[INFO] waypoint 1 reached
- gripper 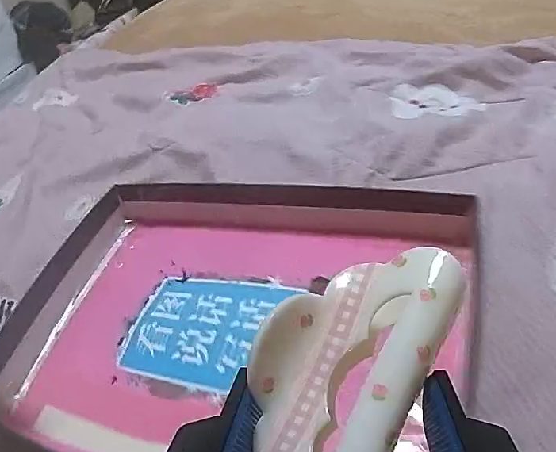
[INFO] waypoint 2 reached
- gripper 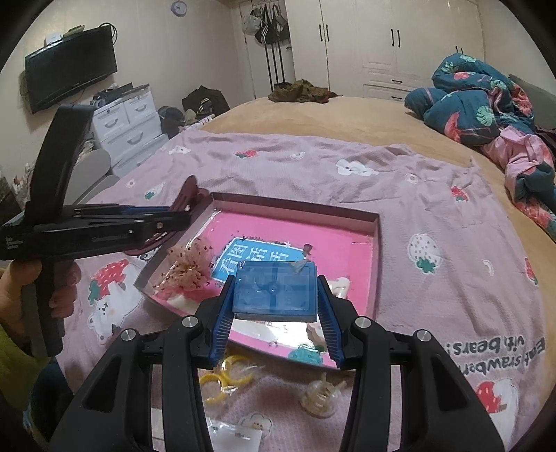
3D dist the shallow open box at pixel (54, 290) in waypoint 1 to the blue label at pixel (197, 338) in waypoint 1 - 0.134 metres
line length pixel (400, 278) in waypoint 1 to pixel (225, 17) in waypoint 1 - 0.932 metres
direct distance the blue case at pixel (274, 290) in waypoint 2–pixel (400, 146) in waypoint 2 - 0.576 metres
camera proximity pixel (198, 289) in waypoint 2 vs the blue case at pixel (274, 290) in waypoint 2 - The blue case at pixel (274, 290) in waypoint 2
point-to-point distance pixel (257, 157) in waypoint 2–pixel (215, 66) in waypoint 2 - 2.604 metres
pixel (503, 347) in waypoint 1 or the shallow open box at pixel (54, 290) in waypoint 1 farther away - The shallow open box at pixel (54, 290) in waypoint 1
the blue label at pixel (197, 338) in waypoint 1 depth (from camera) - 0.309 metres
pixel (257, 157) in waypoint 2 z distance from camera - 0.534 metres
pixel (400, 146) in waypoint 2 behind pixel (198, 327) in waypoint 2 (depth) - 0.413 metres
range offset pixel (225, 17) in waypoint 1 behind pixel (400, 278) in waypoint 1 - 0.809 metres
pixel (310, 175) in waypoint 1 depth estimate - 0.404 metres
